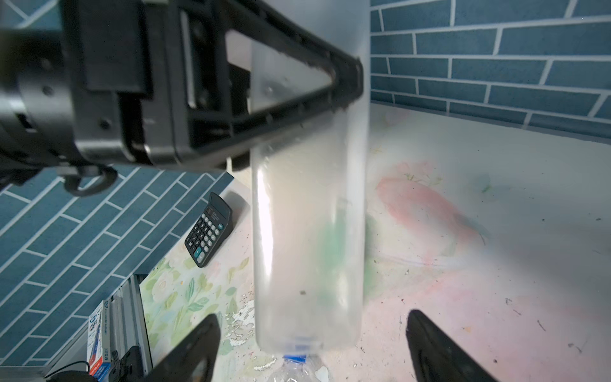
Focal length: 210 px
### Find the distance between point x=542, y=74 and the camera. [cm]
30.0cm

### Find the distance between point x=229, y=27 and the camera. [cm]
8.7cm

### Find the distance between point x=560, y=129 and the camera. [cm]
33.4cm

